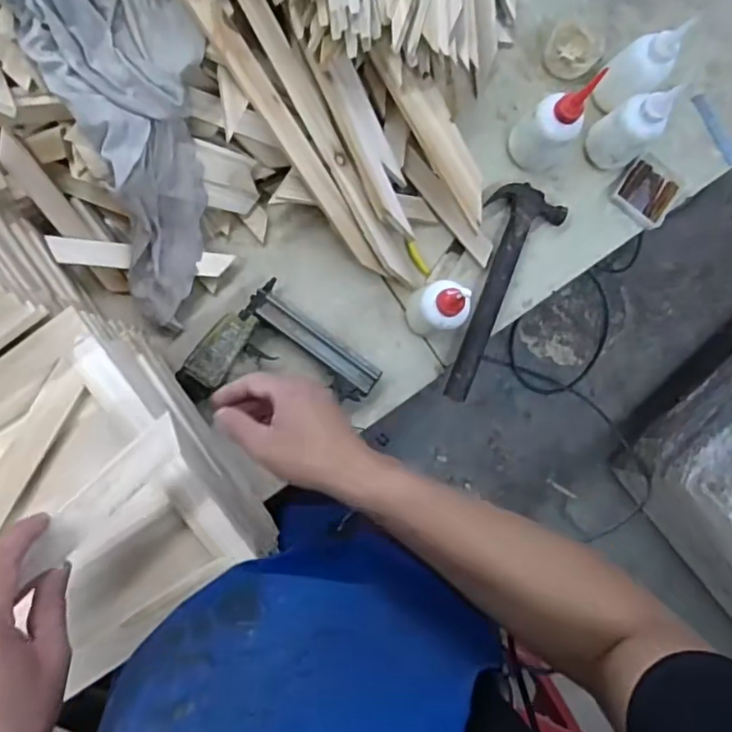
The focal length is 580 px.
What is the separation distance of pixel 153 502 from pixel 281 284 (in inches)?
12.67

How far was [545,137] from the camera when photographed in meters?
0.647

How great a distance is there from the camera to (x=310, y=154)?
622mm

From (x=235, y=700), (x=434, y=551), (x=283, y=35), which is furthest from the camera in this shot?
(x=283, y=35)

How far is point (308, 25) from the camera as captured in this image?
0.593 meters

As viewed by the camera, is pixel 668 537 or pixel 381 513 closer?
pixel 381 513

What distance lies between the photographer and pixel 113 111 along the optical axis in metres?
0.542

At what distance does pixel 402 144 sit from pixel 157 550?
20.00 inches

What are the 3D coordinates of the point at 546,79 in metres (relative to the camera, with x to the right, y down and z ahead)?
(0.227, -0.360, 0.732)

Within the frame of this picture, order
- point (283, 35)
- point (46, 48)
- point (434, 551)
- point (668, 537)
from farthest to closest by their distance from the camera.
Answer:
point (668, 537) > point (283, 35) > point (46, 48) > point (434, 551)

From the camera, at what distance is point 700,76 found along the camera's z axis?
757mm

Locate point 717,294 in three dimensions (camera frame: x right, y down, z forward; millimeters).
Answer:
(877, -179, 1453)

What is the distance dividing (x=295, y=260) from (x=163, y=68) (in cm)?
24.0

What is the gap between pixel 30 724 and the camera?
12.92 inches

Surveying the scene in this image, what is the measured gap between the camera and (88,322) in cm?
47.6

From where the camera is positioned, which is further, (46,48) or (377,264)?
(377,264)

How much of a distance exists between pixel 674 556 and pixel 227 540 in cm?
124.8

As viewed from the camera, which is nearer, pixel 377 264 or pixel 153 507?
pixel 153 507

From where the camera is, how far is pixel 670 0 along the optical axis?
76.3cm

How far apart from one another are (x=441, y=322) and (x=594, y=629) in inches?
13.10

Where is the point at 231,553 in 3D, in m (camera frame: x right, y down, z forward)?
(-0.106, 0.148, 0.459)

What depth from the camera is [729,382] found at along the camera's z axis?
50.12 inches

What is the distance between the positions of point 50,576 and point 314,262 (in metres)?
0.432
